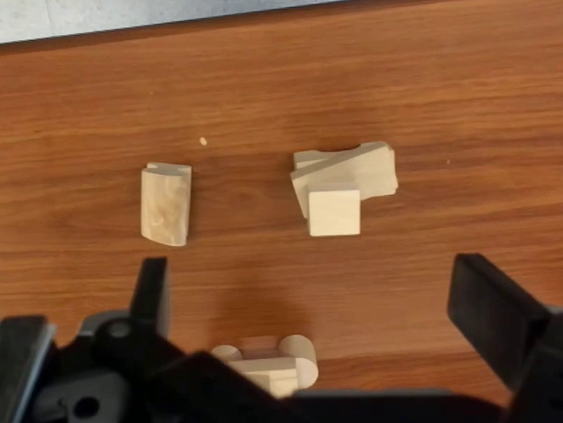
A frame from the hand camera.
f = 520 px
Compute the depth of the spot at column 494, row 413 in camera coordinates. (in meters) 0.095 meters
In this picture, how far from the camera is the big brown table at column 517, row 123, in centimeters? 38.0 centimeters
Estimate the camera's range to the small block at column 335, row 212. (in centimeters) 34.5 centimeters
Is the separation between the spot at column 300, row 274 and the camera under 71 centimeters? yes
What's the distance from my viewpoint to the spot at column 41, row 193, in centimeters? 38.2 centimeters
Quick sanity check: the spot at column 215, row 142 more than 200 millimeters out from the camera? yes
